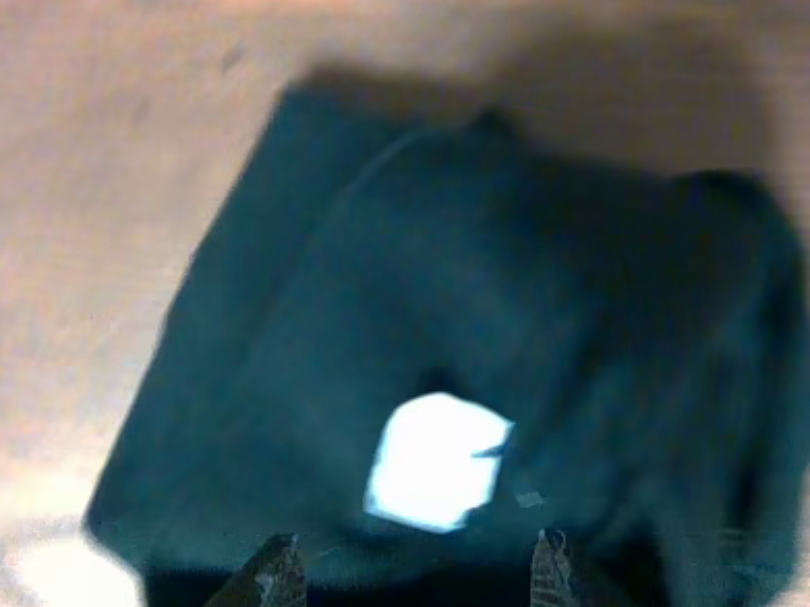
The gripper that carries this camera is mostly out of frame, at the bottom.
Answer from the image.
For alignment with the white tag, what lateral step should the arm take?
Answer: Right: 0.006 metres
How much distance separates the camera from the white tag?
(a) 0.110 metres
(b) 0.188 metres
Answer: b
